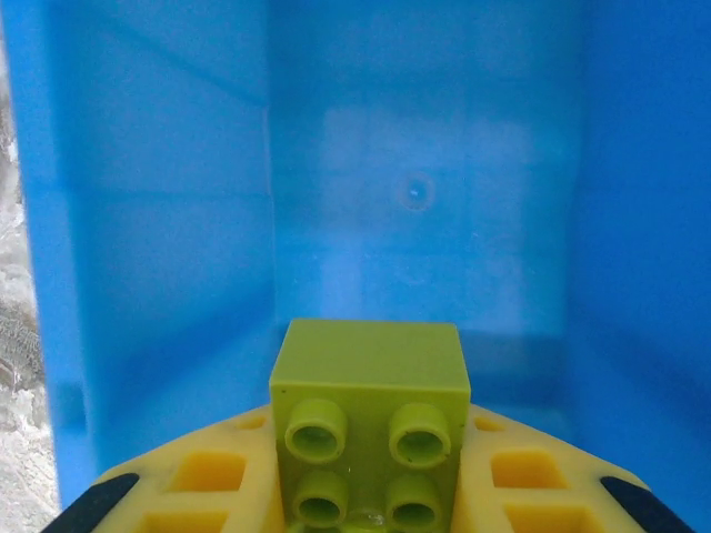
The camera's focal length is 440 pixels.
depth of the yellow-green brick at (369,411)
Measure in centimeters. Roughly 6.7 cm
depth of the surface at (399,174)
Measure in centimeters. Roughly 18.1 cm
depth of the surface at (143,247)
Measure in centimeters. Roughly 10.9 cm
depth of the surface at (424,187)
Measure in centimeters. Roughly 18.0 cm
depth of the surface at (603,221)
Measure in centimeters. Roughly 15.2 cm
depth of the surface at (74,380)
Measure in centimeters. Roughly 9.2 cm
